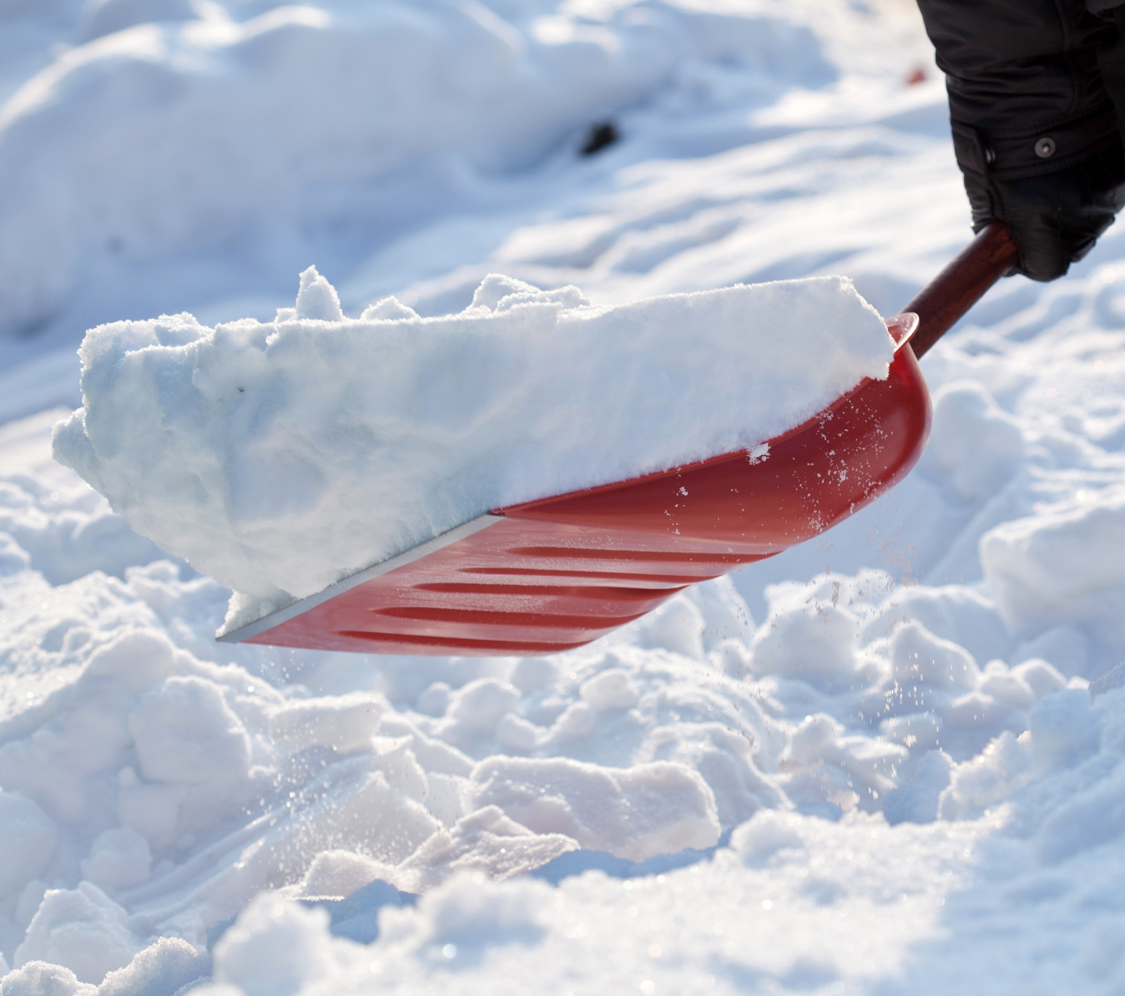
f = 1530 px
| the brown handle shaft est. width | 4 centimeters |
| the brown handle shaft-the red snow shovel closer to camera | The red snow shovel |
| camera depth of the snow chunk at (437, 414) | 93 centimeters |
| the snow chunk at (437, 414) span | 53 centimeters |
